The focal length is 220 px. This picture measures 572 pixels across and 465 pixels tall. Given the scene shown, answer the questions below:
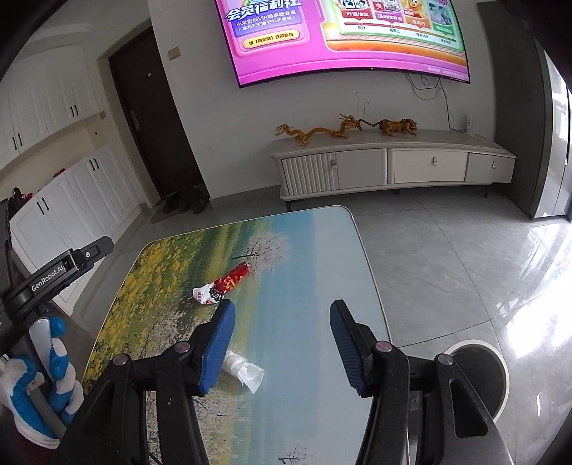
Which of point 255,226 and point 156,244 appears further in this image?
point 156,244

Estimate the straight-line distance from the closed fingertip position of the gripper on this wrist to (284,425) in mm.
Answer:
180

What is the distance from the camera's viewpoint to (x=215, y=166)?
1433 millimetres

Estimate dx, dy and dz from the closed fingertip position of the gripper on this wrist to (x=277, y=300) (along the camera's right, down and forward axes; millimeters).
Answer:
(-9, 44, 207)

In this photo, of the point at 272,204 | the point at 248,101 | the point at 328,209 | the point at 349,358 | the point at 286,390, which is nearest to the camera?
the point at 349,358

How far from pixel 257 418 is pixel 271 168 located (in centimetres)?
141.2

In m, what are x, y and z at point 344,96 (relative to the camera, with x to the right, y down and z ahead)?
(0.364, -0.902, 1.039)

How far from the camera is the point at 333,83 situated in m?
0.99

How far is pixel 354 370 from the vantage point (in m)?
0.07

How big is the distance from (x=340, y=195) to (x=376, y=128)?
1.695 feet

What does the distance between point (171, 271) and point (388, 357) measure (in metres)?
0.48

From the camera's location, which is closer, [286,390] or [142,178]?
[286,390]

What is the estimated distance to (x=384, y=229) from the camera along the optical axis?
42.11 inches

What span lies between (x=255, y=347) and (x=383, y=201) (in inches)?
48.95

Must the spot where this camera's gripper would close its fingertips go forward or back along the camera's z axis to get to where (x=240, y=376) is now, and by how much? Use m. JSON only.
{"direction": "forward", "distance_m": 0.100}

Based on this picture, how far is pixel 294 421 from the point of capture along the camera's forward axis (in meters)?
0.20

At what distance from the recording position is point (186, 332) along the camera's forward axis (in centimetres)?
32.3

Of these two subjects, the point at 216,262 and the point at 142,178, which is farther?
the point at 142,178

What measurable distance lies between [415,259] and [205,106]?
4.856 ft

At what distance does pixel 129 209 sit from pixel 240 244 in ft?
7.20

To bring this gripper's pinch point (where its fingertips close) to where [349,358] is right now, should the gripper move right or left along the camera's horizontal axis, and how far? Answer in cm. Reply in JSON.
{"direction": "right", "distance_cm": 2.7}

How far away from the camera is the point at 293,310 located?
1.045ft

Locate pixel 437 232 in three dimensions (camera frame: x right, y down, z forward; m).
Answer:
(0.824, -0.088, 0.957)

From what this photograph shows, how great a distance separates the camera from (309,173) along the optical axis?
1131 mm

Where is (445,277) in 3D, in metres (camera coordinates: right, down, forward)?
(0.706, 0.124, 0.760)

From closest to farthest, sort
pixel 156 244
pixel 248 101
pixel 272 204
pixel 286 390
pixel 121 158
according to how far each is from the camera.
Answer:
pixel 286 390 < pixel 156 244 < pixel 248 101 < pixel 272 204 < pixel 121 158

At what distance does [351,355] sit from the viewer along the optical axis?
0.08m
